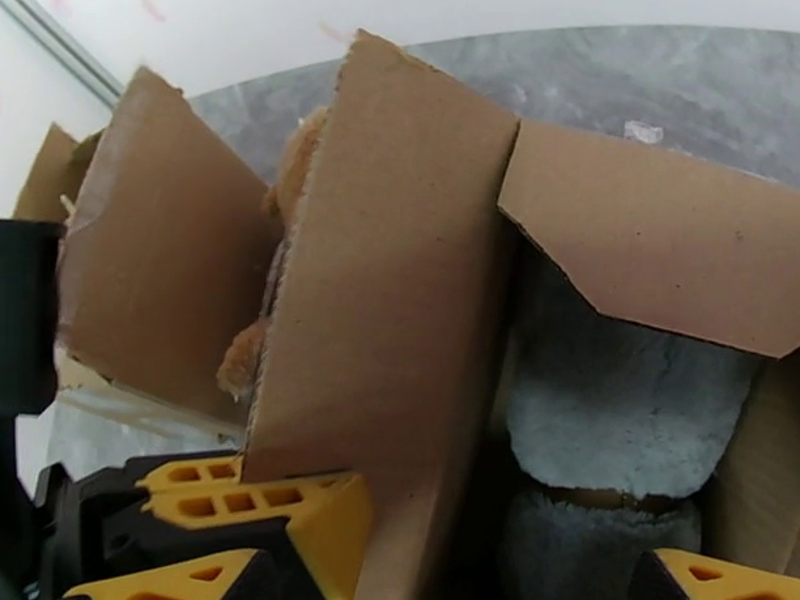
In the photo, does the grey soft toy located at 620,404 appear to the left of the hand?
no

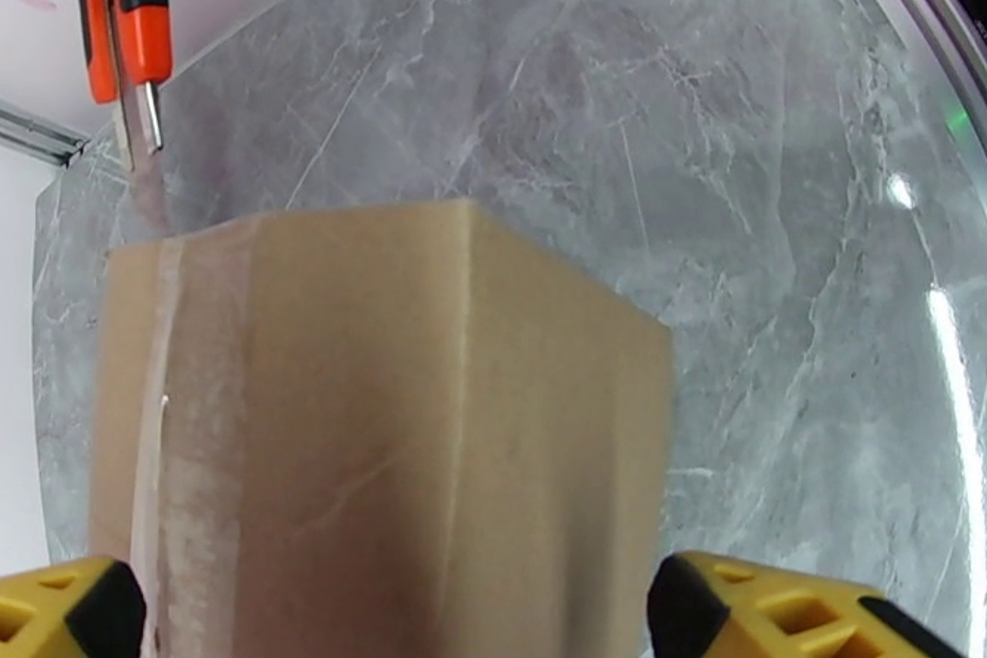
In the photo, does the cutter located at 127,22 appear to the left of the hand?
yes

